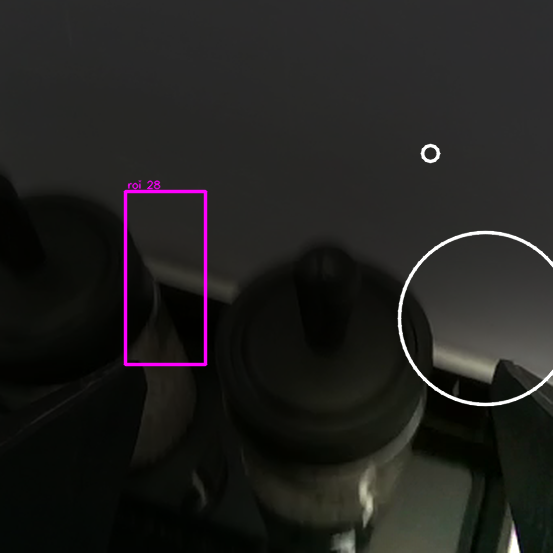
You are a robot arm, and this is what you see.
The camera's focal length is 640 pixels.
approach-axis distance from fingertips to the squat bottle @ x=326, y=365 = 1.7 cm
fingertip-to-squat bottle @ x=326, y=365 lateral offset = right 0.2 cm
